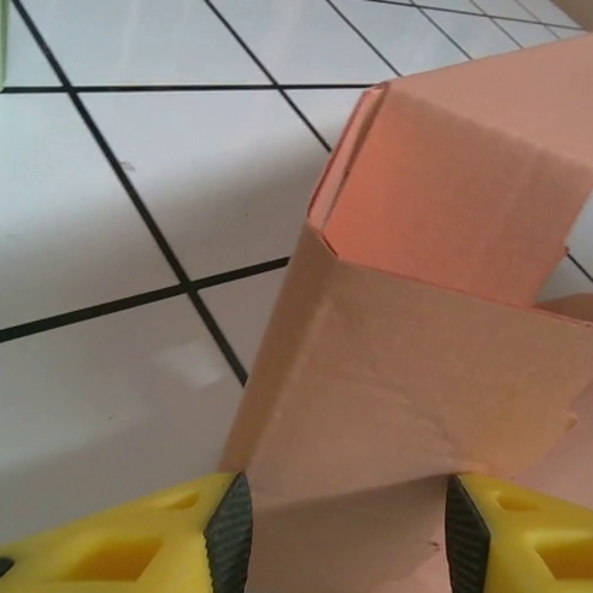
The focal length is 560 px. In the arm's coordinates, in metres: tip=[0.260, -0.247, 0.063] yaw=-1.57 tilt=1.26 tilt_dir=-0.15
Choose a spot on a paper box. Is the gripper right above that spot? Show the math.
Paper box: pixel (410, 366)
Going straight down, the gripper lands at: (349, 499)
Error right in the picture ≈ -0.005 m, ignoring height (the point only appears right of the landing spot because of the viewpoint)
Error up in the picture ≈ 0.005 m
Picture right, in the arm's axes = (cos(yaw), sin(yaw)) = (cos(-1.57), sin(-1.57)) = (0.001, -1.000)
Picture up, in the arm's axes = (-sin(yaw), cos(yaw)) = (1.000, 0.001)
Move = error right × picture right + error up × picture up = -0.005 × (0.001, -1.000) + 0.005 × (1.000, 0.001) = (0.005, 0.005) m
Goal = tip + move = (0.260, -0.247) + (0.005, 0.005) = (0.265, -0.242) m
Distance to move = √(0.005² + 0.005²) = 0.007 m
Lined up (within 0.02 m)? 0.007 < 0.02, so yes
